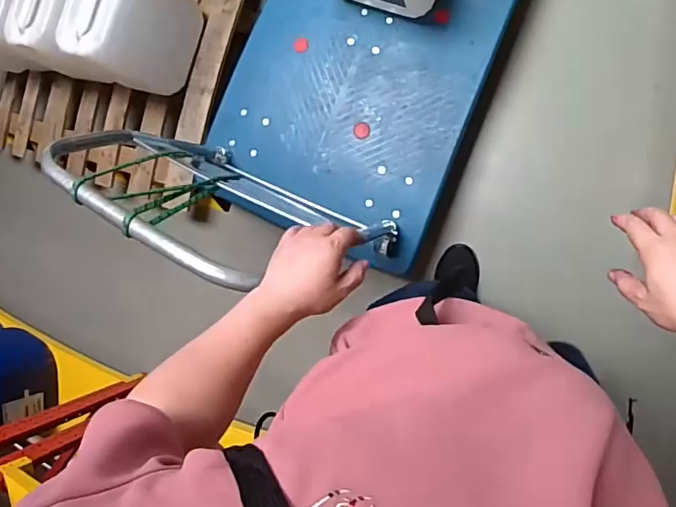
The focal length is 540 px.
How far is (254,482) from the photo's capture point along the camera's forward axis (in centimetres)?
24.0

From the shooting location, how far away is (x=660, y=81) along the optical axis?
1.30 meters

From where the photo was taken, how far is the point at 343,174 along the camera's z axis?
1334 millimetres

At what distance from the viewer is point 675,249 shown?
0.41m

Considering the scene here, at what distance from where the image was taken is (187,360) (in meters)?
0.47

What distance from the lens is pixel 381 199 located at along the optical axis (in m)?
1.31

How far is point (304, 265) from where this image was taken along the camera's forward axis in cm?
57.6
